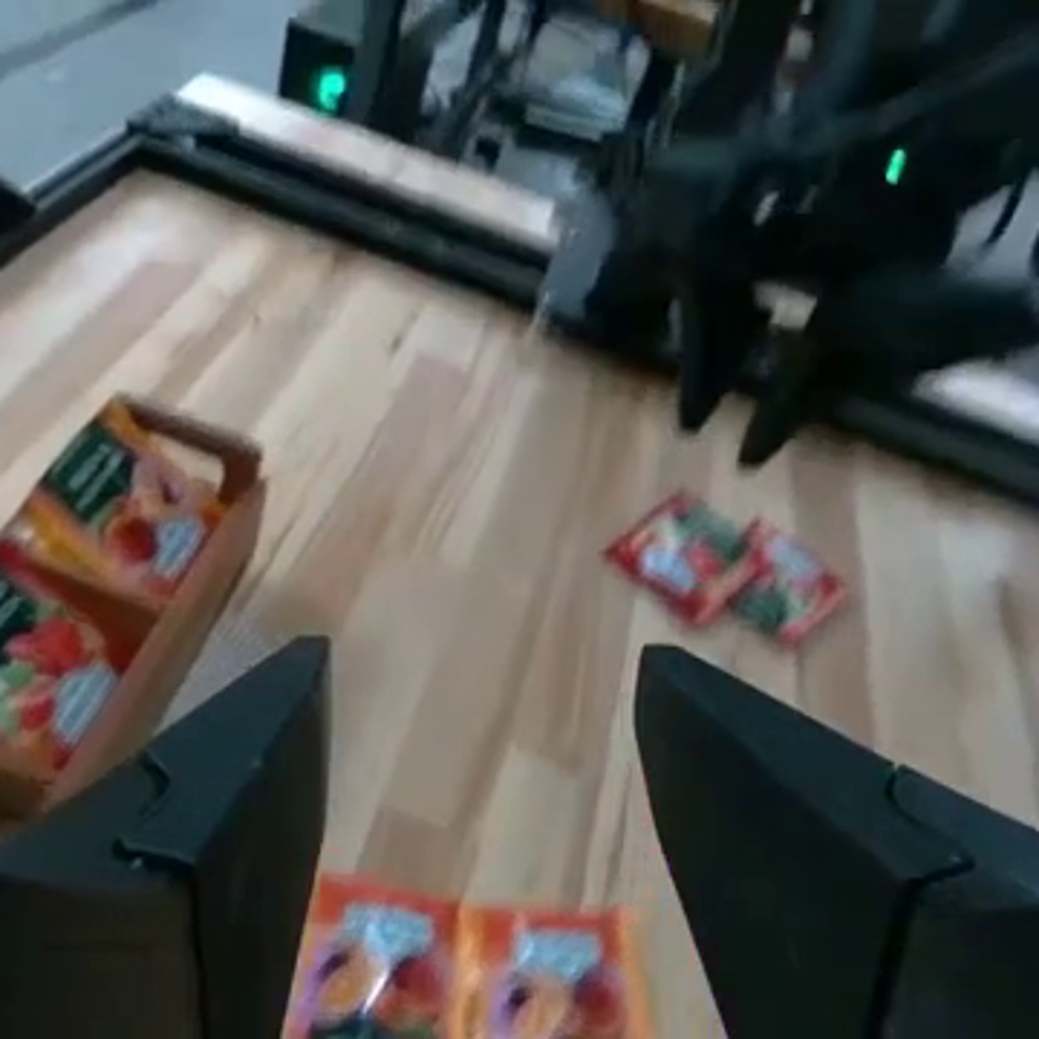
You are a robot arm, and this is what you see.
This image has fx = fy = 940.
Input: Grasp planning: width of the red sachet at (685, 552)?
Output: 6.4 cm
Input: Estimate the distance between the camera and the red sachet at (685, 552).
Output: 51.5 cm
